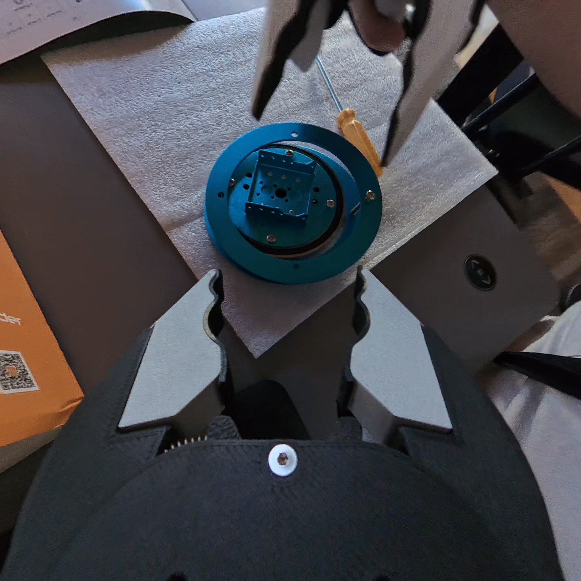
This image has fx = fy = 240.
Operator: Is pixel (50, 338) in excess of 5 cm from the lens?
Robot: Yes.
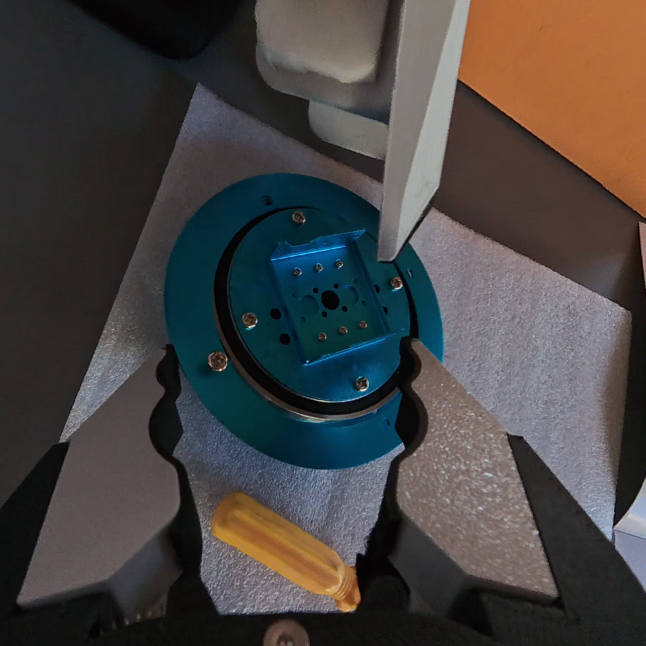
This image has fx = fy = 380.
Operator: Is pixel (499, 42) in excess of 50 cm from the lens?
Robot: No.
